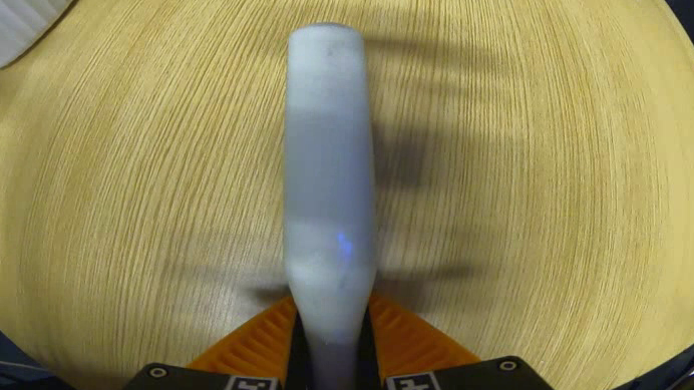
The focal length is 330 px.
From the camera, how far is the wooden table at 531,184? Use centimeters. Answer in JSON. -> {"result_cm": 15.0}
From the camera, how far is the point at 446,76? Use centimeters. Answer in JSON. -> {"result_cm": 15.5}
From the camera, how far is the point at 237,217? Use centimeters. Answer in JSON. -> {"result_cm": 14.3}
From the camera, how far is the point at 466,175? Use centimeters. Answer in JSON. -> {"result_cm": 14.9}
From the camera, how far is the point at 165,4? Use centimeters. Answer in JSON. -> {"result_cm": 15.6}
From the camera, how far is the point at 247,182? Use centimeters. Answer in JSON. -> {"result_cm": 14.5}
